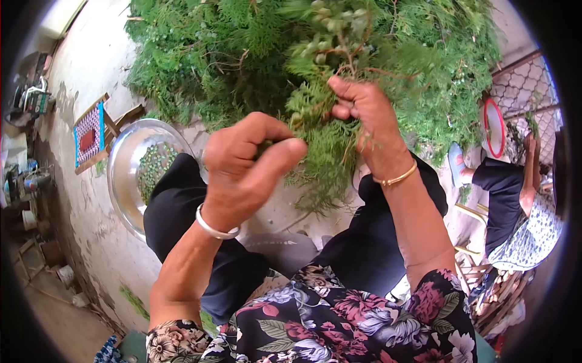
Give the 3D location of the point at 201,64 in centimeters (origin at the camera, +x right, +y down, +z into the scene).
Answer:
(-27.1, -36.9, 50.2)

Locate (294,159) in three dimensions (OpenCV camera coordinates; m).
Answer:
(0.009, -0.012, 0.151)

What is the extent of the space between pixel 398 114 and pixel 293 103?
58.7 cm

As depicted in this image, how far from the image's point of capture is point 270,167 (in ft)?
0.469

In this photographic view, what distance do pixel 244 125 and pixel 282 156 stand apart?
0.039 meters

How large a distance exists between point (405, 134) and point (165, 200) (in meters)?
0.838

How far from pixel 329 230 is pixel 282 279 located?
0.408 meters

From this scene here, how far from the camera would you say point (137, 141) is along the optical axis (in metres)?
0.583

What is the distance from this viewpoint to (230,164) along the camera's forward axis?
136mm

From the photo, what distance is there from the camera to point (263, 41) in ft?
1.137

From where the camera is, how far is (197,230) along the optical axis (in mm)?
178

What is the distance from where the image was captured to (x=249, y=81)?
516 millimetres

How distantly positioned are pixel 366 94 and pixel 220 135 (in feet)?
0.510

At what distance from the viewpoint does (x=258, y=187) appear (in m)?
0.140

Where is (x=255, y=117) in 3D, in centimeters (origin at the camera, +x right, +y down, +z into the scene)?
(-2.2, -4.6, 14.4)

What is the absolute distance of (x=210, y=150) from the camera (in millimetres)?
135

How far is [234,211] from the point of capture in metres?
0.153
